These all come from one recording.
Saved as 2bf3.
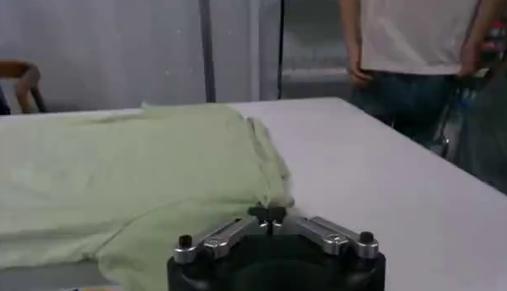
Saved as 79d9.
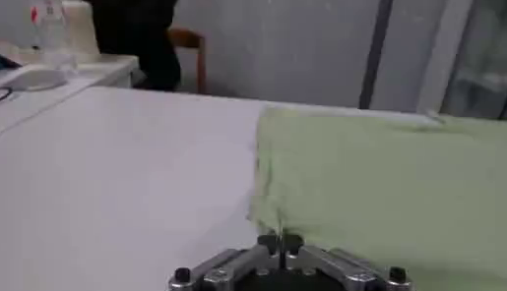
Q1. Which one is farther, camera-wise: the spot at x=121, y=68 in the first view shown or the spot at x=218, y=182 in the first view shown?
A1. The spot at x=121, y=68 in the first view shown

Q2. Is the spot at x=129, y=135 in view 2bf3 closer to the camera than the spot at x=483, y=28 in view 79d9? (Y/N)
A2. Y

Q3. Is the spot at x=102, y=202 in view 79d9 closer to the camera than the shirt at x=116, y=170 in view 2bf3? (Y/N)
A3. Y

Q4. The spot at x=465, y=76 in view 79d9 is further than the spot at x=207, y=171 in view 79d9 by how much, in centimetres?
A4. 99.0 cm

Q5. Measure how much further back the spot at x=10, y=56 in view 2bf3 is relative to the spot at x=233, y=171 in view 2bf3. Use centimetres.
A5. 124.8 cm

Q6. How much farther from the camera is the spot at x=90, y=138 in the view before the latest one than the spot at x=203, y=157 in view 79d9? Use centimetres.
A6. 7.2 cm

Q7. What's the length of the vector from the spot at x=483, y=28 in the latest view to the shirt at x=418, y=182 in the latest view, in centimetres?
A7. 126.8 cm

